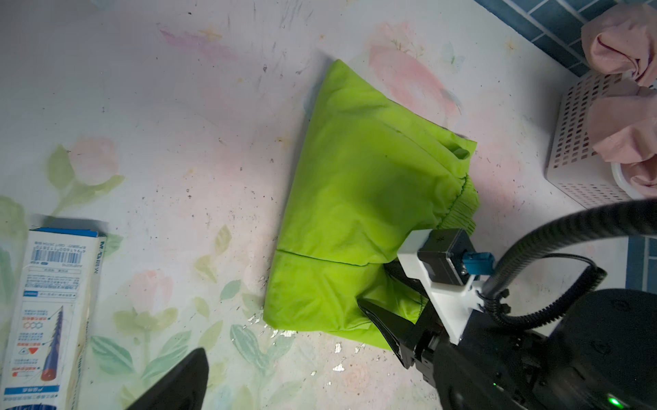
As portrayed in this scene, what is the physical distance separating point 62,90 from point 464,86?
53.4 centimetres

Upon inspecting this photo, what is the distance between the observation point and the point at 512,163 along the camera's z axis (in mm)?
432

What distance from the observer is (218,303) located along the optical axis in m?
0.26

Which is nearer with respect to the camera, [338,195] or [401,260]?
[401,260]

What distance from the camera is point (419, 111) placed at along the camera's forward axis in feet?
1.18

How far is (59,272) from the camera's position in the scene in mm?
202

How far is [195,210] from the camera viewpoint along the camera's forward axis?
25.2 centimetres

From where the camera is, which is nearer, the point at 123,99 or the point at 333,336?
the point at 123,99

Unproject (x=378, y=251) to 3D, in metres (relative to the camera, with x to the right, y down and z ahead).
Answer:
(0.073, 0.036, 0.291)

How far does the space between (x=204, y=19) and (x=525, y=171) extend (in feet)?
1.87

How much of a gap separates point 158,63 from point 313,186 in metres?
0.20

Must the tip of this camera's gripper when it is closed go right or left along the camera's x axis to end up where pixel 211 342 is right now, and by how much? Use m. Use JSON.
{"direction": "left", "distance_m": 0.118}

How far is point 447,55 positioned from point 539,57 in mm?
244

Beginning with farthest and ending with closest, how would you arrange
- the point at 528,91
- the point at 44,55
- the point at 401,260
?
the point at 528,91
the point at 44,55
the point at 401,260

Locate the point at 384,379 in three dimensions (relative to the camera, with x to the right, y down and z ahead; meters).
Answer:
(0.091, 0.210, 0.327)

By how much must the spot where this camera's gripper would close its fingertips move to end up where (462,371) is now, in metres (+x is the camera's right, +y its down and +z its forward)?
(0.048, -0.005, -0.018)

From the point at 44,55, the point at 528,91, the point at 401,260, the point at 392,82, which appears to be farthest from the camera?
the point at 528,91

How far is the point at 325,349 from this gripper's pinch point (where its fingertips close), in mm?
228

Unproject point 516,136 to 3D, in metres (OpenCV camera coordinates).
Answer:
(0.371, -0.151, 0.437)

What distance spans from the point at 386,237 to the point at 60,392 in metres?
0.35

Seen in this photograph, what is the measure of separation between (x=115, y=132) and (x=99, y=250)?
0.11 meters

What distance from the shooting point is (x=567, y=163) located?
409 millimetres

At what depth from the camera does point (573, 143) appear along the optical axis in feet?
1.34

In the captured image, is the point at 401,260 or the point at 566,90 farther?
the point at 566,90

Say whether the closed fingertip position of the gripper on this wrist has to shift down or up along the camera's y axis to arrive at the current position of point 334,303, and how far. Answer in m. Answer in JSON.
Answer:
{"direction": "down", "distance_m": 0.042}

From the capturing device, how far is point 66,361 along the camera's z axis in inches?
7.92

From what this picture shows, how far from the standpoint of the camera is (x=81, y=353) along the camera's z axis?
21.1 cm
